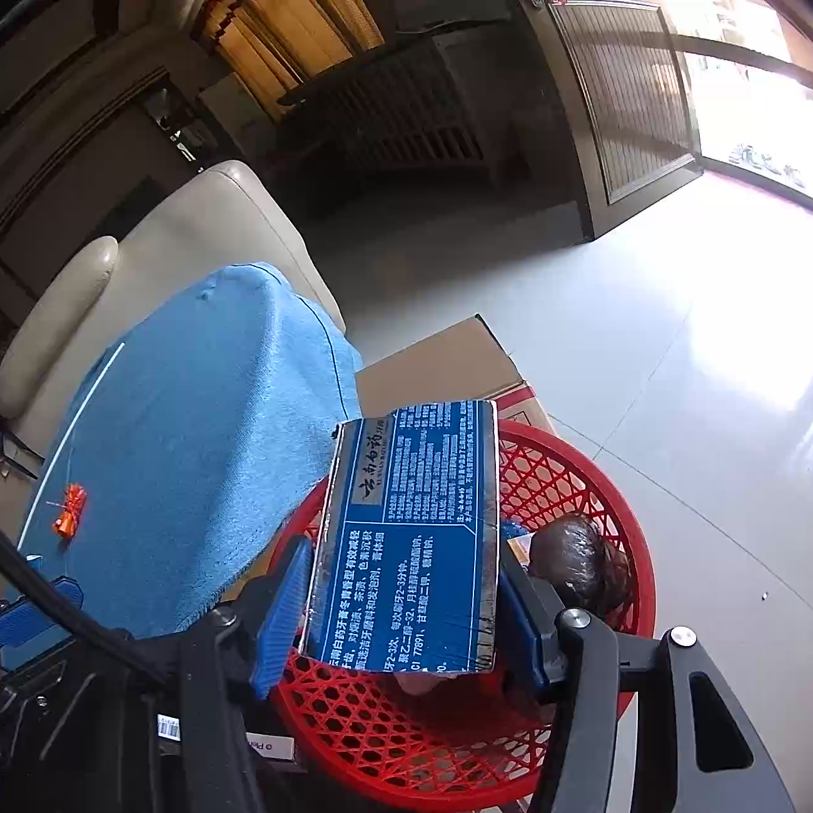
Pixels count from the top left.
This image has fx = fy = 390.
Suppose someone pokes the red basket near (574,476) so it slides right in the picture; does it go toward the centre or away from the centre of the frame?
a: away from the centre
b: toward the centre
a

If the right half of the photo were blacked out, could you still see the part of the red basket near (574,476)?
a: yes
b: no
b

